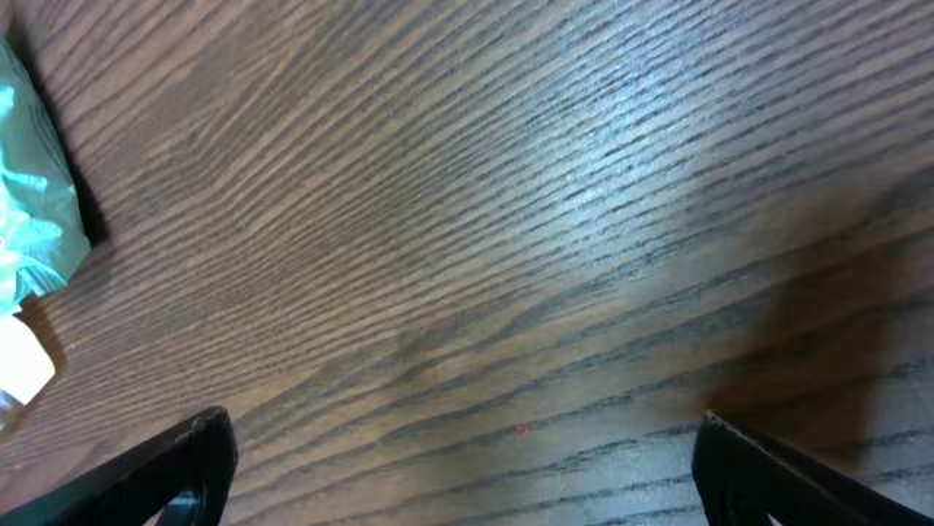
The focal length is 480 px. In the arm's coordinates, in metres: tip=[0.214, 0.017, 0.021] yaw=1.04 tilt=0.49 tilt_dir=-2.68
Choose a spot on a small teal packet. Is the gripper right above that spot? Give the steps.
Small teal packet: pixel (44, 240)
Going straight down, the gripper lands at: (512, 376)
Offset right in the image ≈ -0.182 m
Offset up in the image ≈ 0.027 m
Image right, in the arm's axes = (cos(yaw), sin(yaw)) = (cos(1.04), sin(1.04)) = (0.506, 0.862)
Image up, in the arm's axes = (-sin(yaw), cos(yaw)) = (-0.862, 0.506)
Move = offset right × image right + offset up × image up = -0.182 × (0.506, 0.862) + 0.027 × (-0.862, 0.506) = (-0.115, -0.143) m
New position = tip + move = (0.214, 0.017) + (-0.115, -0.143) = (0.099, -0.126) m
Distance to move = √((-0.115)² + (-0.143)²) = 0.184 m
Lined up (within 0.02 m)? 0.184 ≥ 0.02, so no
